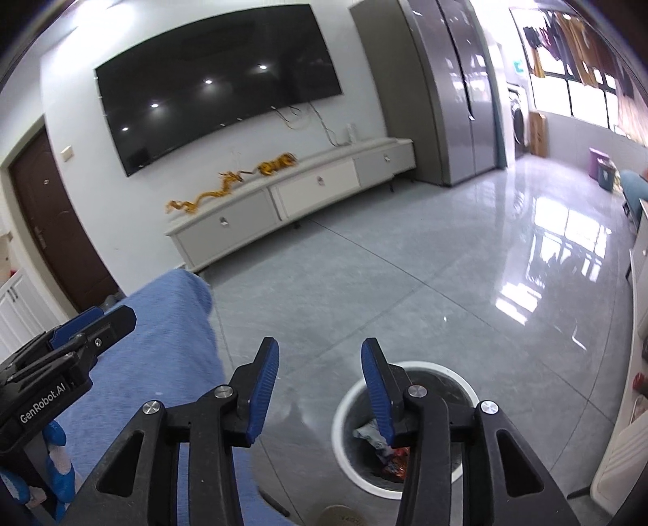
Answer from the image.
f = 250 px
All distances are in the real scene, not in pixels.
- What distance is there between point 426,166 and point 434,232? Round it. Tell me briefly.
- The distance of point 426,166 from point 434,232 is about 32 inches.
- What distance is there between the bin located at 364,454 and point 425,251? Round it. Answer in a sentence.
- The distance of the bin located at 364,454 from point 425,251 is about 37 inches.
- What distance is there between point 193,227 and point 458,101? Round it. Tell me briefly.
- The distance of point 193,227 from point 458,101 is about 79 inches.
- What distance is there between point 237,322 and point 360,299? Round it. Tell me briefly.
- The distance of point 237,322 from point 360,299 is about 21 inches.
